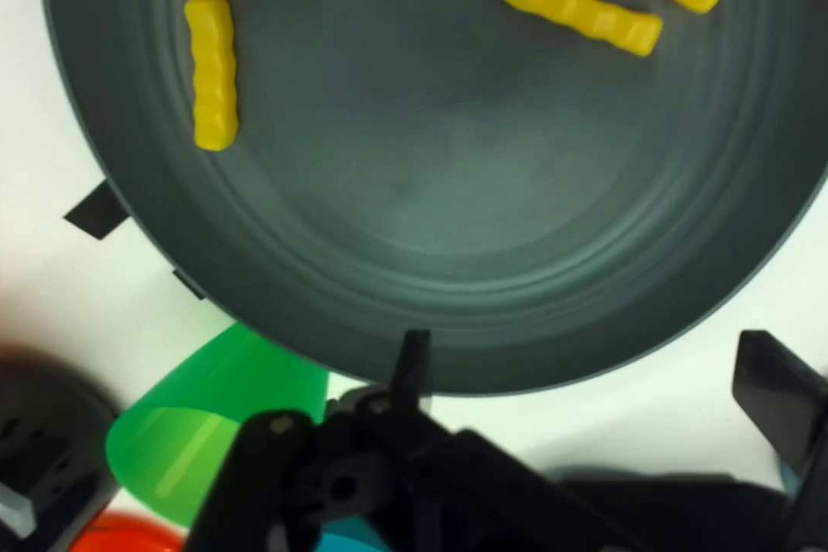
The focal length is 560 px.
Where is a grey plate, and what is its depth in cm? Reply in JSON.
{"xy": [454, 192], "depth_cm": 23.0}
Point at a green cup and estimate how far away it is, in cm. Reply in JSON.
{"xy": [277, 368], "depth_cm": 24.1}
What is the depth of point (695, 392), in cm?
27.8
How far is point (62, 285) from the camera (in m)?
0.282
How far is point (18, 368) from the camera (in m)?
0.296
